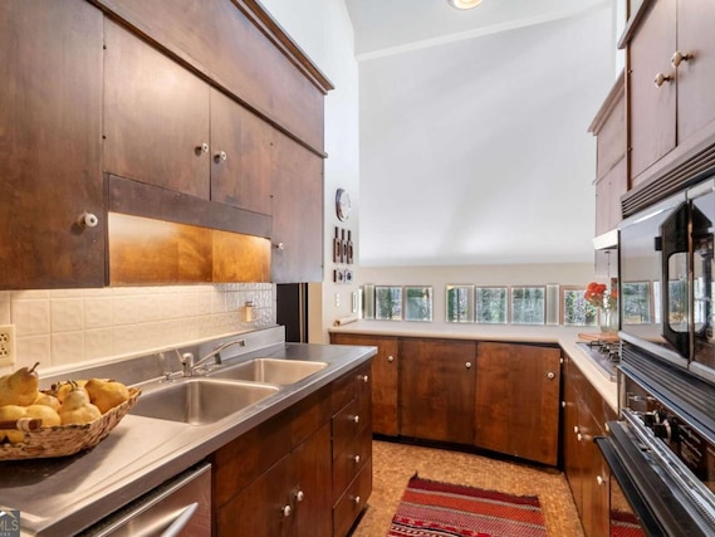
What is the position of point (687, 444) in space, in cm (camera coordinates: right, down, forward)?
(71, 38, 92)

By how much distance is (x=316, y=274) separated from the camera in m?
2.43

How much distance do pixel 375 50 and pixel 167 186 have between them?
2.56 m

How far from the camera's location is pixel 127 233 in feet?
5.40

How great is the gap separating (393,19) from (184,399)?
300 centimetres

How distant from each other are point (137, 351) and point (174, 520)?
87 cm

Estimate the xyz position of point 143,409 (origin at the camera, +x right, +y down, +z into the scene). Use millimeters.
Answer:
(-755, 496, 1422)

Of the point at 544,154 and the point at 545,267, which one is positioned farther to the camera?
the point at 545,267

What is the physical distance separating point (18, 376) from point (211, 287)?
117cm

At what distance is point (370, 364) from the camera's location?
2.41 metres

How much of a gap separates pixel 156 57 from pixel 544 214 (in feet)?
13.3

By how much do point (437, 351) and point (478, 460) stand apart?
2.68 ft

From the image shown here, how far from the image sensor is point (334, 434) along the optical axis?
1.87 metres

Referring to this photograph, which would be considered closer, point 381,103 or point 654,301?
point 654,301

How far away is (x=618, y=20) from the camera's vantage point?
2.81 m

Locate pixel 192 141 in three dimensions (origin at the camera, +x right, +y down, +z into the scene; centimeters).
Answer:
(-59, -45, 145)

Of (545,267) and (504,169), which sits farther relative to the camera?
(545,267)

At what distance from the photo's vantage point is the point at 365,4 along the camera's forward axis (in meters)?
3.08

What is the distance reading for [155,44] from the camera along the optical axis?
1.28 m

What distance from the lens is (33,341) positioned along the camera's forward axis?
1.25m

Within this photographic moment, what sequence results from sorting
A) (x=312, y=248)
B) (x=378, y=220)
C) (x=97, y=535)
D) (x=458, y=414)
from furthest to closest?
1. (x=378, y=220)
2. (x=458, y=414)
3. (x=312, y=248)
4. (x=97, y=535)

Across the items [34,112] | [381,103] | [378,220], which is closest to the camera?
[34,112]

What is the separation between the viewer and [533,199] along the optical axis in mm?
4297
